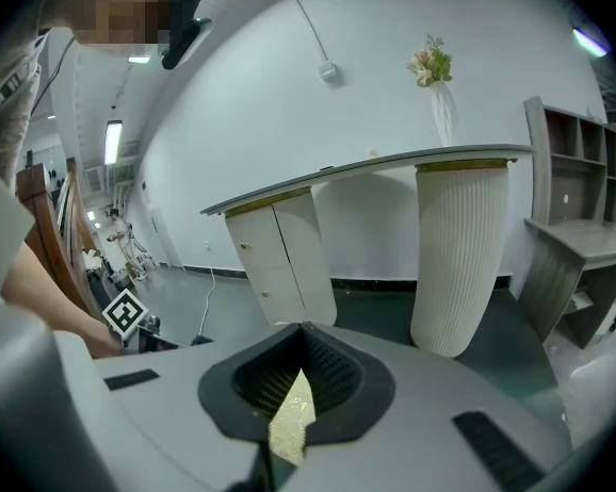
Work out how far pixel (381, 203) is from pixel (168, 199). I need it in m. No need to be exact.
2.66 m
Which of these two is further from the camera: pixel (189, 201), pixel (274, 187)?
Pixel (189, 201)
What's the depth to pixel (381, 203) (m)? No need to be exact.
0.82 m
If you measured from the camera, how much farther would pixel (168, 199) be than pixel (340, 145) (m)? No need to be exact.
1.06 m
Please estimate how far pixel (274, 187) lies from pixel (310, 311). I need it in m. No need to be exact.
0.55 m
